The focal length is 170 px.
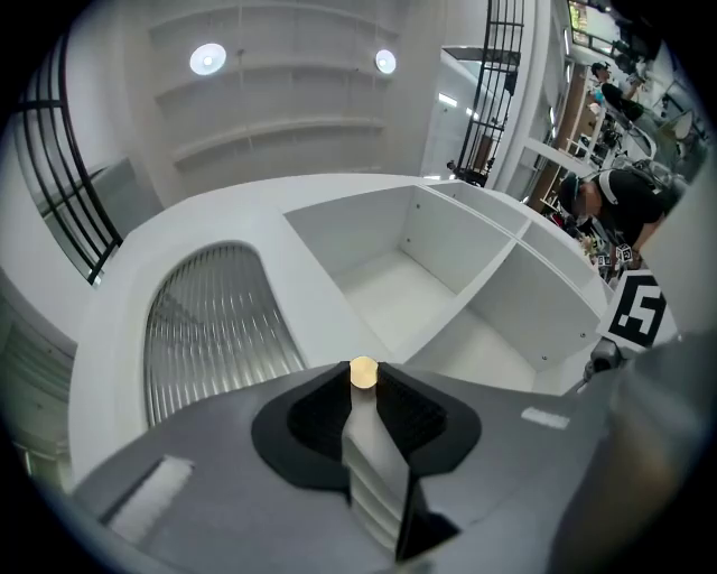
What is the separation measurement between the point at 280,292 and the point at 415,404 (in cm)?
14.4

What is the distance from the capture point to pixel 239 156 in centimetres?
252.5

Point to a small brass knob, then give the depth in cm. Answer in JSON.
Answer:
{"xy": [364, 373], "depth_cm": 10.9}

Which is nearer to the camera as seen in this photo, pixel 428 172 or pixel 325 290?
pixel 325 290

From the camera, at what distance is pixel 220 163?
7.846 feet

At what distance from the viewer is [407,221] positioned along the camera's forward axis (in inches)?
20.58

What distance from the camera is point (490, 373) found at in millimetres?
325

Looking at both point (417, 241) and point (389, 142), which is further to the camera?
point (389, 142)

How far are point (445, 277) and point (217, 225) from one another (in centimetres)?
58.7

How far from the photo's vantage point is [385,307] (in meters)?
0.442

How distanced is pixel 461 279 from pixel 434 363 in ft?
0.840

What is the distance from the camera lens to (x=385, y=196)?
407 mm

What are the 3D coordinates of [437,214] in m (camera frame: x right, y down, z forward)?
(0.219, -0.196, 0.432)

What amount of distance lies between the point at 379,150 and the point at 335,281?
5.220 meters

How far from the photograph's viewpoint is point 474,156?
278.2 centimetres

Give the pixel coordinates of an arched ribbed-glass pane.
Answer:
(214, 338)

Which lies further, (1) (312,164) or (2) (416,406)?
(1) (312,164)

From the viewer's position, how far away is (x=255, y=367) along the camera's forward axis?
0.114m

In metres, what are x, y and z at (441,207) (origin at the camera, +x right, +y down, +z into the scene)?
(0.224, -0.208, 0.411)
